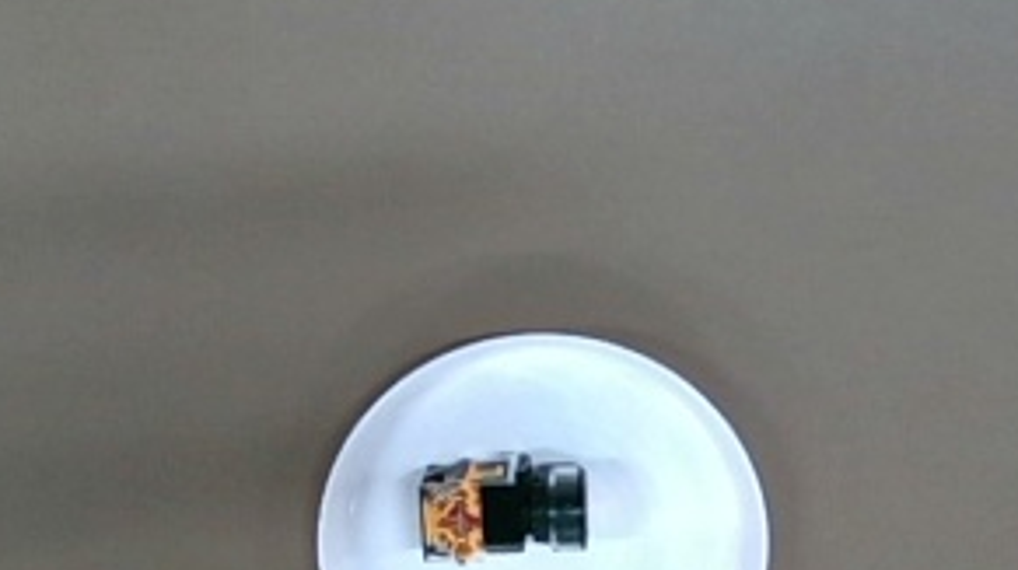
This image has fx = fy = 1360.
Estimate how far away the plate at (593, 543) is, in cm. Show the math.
Real span ≈ 18.5 cm
Endpoints: (320, 543), (767, 543)
Span in pixels = 767 − 320 = 447 px
Distance = focal length × real span / span in pixels = 1360 × 18.5 / 447 = 56.3 cm
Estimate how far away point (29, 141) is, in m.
0.526
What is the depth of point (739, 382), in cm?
55.7
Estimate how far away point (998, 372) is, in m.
0.557
